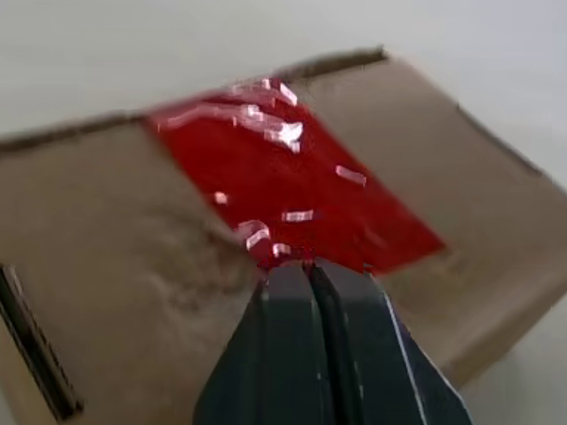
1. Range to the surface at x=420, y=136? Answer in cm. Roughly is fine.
17 cm from the camera.
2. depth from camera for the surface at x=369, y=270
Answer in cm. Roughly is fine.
Looks like 12 cm.
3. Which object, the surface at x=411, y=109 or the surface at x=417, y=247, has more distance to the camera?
It's the surface at x=411, y=109.
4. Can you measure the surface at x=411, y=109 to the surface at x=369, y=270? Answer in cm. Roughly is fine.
7 cm or so.
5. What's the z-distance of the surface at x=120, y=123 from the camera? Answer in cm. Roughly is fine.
About 14 cm.
